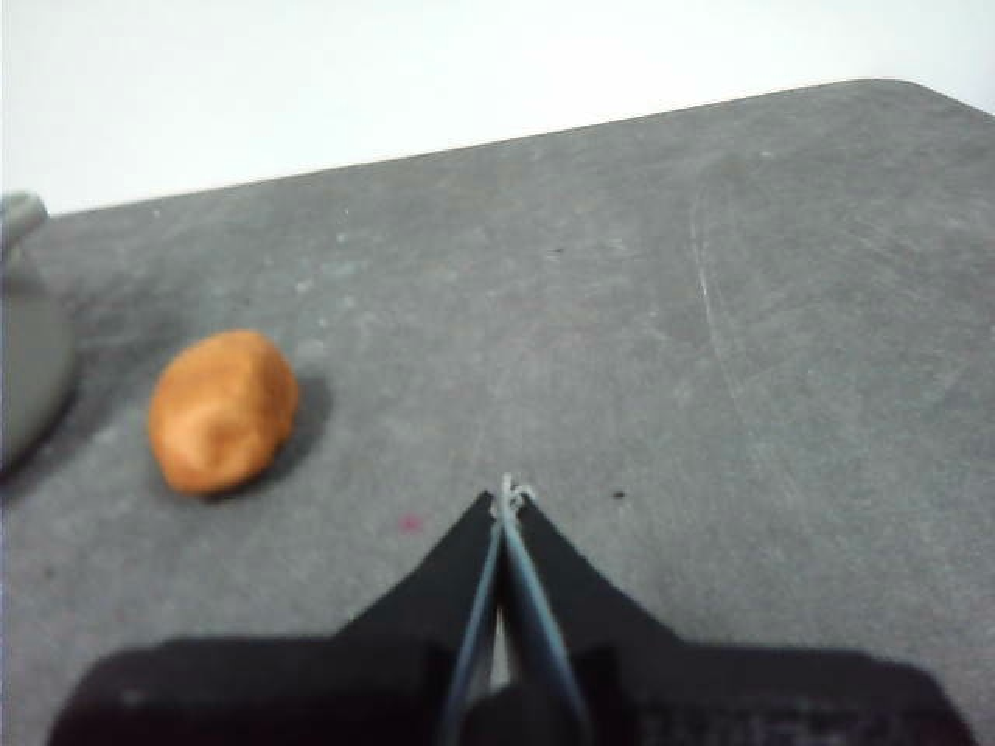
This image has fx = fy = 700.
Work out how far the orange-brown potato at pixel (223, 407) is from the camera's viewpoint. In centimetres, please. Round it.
30
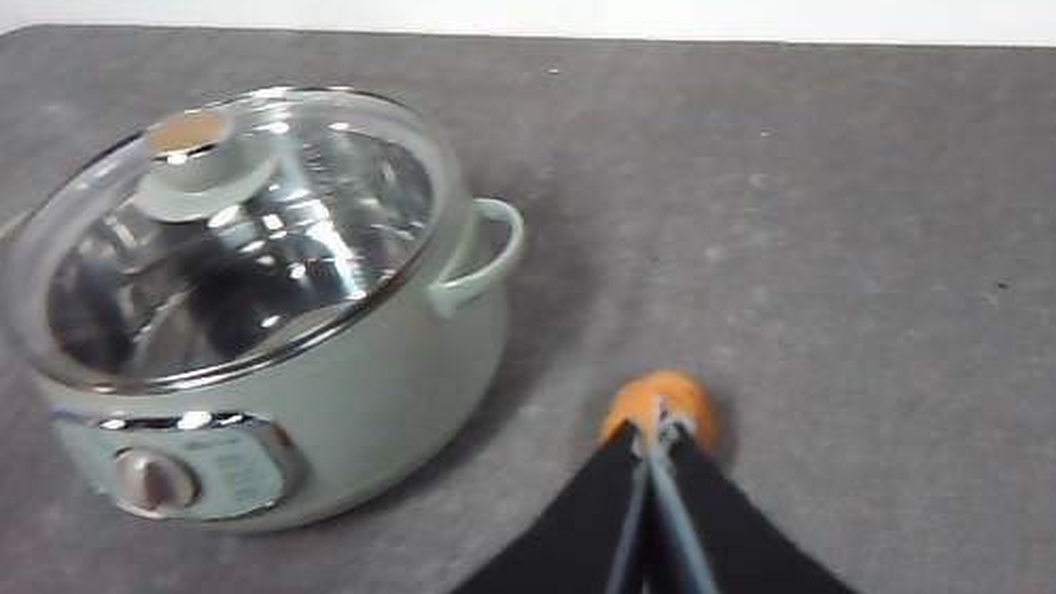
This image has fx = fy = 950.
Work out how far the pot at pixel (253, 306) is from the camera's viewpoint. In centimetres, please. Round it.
60
